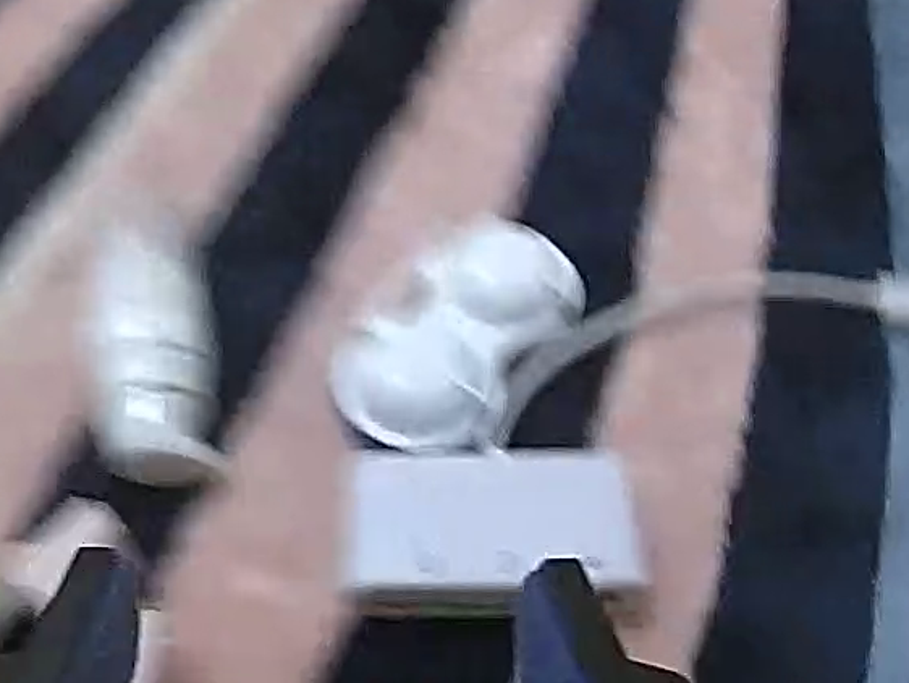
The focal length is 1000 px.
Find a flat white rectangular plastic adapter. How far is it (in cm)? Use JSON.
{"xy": [490, 531], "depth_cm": 16.8}
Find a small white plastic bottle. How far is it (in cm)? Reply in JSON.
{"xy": [156, 358], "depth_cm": 18.7}
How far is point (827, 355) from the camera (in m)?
0.199
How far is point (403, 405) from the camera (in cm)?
18.6
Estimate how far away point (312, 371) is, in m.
0.205
